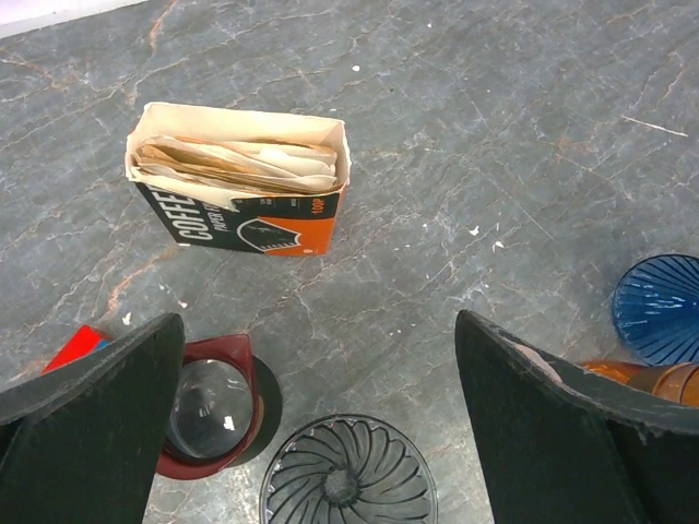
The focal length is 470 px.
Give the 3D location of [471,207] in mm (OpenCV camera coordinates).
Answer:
(113, -50, 447)

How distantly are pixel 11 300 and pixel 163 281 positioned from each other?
12.7 cm

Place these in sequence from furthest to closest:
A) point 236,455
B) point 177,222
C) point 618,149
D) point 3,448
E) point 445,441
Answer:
1. point 618,149
2. point 445,441
3. point 177,222
4. point 236,455
5. point 3,448

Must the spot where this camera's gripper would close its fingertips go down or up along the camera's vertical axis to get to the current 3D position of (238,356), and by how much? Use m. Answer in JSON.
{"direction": "down", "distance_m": 0.035}

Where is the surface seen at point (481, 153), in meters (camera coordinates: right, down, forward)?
(0.127, -0.105, 0.466)

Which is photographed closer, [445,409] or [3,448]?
[3,448]

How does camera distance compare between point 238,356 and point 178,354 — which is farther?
point 238,356

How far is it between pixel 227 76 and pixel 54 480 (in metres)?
0.45

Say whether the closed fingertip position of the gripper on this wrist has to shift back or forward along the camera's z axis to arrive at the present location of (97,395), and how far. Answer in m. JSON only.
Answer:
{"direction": "back", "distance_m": 0.059}

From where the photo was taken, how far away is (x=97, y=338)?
1.150 ft

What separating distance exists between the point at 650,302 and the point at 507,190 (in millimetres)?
159

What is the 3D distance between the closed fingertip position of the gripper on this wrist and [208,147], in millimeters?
197

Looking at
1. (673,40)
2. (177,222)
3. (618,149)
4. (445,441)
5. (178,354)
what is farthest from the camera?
(673,40)

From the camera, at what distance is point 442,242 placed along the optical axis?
0.43 metres

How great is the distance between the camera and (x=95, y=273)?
1.290 feet

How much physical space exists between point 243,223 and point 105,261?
147 mm

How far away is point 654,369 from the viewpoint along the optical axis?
326 mm

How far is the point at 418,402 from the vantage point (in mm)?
392

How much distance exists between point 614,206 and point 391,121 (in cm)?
22.8

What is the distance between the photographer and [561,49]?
0.51 m

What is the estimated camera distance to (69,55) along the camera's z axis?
451mm

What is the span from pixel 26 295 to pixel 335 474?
29.6cm

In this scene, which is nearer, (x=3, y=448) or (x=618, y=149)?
(x=3, y=448)

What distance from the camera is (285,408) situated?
1.243 ft

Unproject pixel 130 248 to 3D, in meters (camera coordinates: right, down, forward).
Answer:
(-0.192, -0.012, 0.402)

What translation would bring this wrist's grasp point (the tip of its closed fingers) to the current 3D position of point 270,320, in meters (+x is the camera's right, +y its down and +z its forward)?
(-0.057, 0.030, 0.249)

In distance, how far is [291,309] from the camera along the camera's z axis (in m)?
0.40
